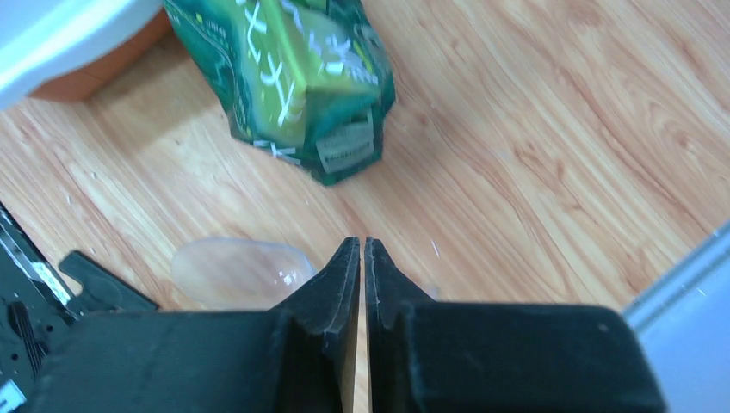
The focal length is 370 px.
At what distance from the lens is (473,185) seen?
35.8 centimetres

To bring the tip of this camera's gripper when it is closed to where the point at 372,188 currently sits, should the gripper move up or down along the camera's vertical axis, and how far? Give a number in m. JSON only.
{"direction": "up", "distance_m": 0.034}

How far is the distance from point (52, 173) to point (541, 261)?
1.593 ft

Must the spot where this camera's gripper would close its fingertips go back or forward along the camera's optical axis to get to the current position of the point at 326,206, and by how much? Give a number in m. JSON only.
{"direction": "forward", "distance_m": 0.209}

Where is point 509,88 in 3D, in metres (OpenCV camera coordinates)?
(0.146, -0.114, 0.362)

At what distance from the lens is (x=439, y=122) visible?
0.361m

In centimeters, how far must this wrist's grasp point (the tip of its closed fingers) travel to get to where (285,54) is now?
10.7

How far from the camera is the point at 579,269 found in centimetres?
35.4

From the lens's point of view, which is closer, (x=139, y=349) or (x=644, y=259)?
(x=139, y=349)

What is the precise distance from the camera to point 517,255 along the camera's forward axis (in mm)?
355

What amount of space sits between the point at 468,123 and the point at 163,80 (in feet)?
1.001

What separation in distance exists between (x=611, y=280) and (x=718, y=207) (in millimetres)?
126

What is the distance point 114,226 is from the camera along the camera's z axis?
0.358 metres

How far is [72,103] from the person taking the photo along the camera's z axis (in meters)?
0.363

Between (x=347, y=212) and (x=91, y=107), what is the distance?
0.902 ft

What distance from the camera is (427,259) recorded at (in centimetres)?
35.5

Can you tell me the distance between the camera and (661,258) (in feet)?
1.160

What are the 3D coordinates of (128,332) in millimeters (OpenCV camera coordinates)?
(-21, 12, 33)

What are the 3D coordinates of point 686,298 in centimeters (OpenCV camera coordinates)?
(32.2, 9.3, 36.2)

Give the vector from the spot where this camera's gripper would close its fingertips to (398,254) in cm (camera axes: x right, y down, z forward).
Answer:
(4.1, 3.0, 20.7)

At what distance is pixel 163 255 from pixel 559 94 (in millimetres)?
418

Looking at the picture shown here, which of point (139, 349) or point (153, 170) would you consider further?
point (153, 170)

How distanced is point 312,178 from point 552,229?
23.8 centimetres

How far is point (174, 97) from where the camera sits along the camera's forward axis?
14.30 inches
